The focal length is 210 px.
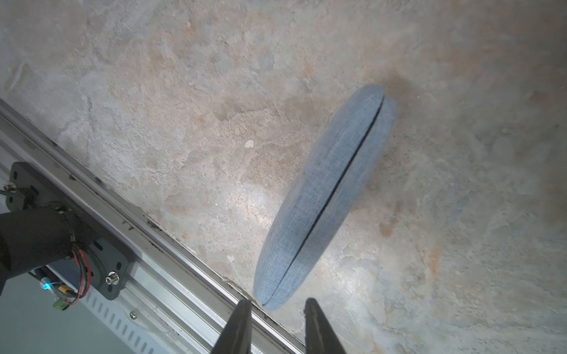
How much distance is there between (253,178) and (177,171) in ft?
0.285

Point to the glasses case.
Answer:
(326, 193)

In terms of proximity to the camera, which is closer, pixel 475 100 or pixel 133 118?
pixel 475 100

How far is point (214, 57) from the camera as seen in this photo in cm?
19.8

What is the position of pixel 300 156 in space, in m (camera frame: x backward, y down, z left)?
(-0.187, -0.017, -0.015)

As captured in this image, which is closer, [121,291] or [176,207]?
[176,207]

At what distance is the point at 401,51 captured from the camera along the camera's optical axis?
16.2 cm

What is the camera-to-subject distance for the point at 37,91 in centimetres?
25.3

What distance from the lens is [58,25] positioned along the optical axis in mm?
236

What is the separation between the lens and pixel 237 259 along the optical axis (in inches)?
8.28

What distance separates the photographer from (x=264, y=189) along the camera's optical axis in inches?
7.76

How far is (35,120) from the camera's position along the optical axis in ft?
0.850

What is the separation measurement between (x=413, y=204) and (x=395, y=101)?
7.8 centimetres

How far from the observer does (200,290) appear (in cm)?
22.5

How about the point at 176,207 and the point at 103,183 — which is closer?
the point at 176,207

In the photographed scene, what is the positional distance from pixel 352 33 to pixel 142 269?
1.030 feet

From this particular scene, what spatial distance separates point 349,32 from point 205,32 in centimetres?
13.1

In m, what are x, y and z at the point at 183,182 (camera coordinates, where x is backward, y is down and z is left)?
(-0.218, 0.006, 0.108)
